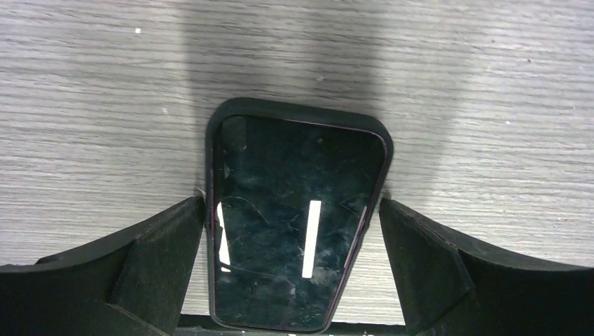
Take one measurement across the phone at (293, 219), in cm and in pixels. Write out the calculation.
True size ≈ 7.5 cm
Edge pixels: (207, 208), (365, 229)
Size in pixels = sqrt((365 - 207)^2 + (229 - 208)^2) = 159 px
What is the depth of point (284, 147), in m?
0.123
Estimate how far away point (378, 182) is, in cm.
13.2
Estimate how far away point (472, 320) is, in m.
0.073
